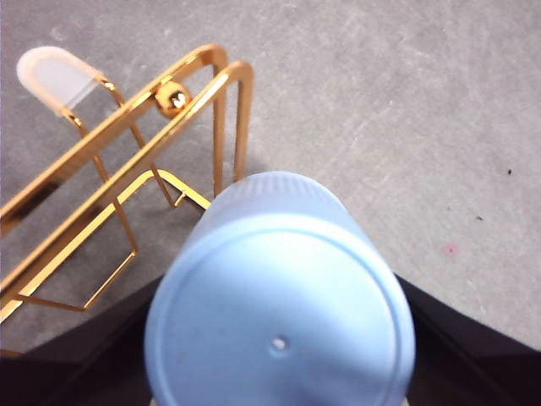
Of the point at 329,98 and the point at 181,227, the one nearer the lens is the point at 181,227.
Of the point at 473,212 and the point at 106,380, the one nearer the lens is the point at 106,380.
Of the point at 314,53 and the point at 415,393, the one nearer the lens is the point at 415,393.
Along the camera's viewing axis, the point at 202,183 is 28.1 cm out.
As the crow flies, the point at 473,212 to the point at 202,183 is 20.7 cm.
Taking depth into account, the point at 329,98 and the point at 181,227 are 16.0 cm apart.
